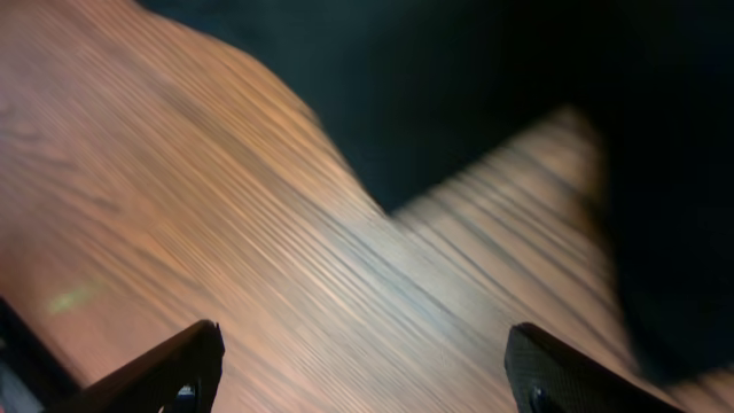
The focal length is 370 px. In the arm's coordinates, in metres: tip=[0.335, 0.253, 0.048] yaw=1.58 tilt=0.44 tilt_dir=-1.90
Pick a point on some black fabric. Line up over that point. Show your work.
Black fabric: pixel (424, 75)
Spot straight below the gripper: (423, 257)
Offset right in the picture ≈ -0.003 m
Offset up in the picture ≈ 0.067 m
Picture right, in the arm's axes = (cos(yaw), sin(yaw)) = (cos(1.58), sin(1.58)) = (-0.009, 1.000)
Picture up, in the arm's axes = (-sin(yaw), cos(yaw)) = (-1.000, -0.009)
Move = offset right * picture right + offset up * picture up = -0.003 * (-0.009, 1.000) + 0.067 * (-1.000, -0.009) = (-0.067, -0.004) m
Goal = tip + move = (0.335, 0.253) + (-0.067, -0.004) = (0.268, 0.249) m
Length of the move = sqrt((-0.067)^2 + (-0.004)^2) = 0.067 m
Lined up before moving (within 0.02 m)? 0.067 >= 0.02, so no
